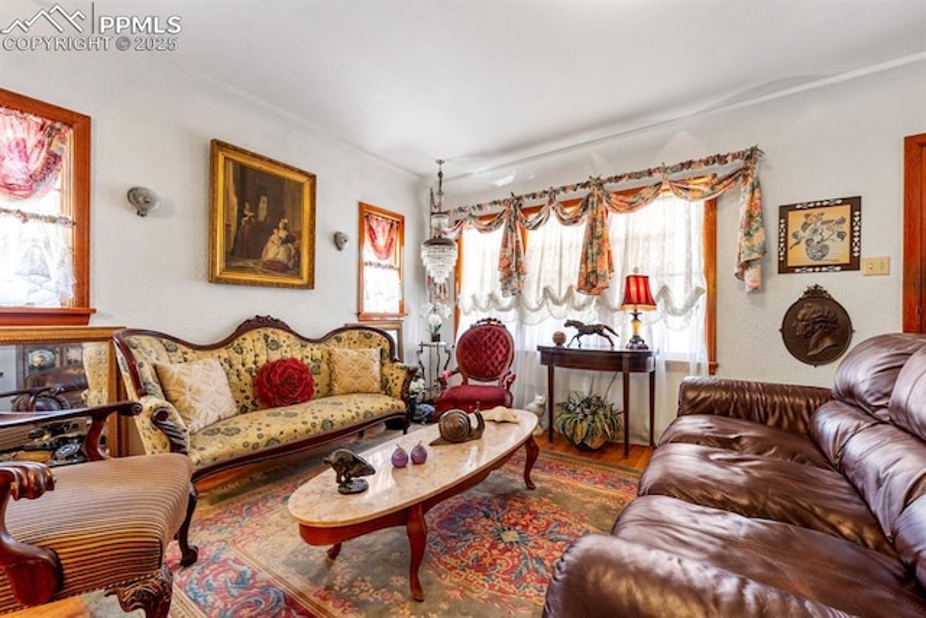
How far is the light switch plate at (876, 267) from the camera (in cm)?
257.0
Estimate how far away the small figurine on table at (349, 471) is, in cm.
157.9
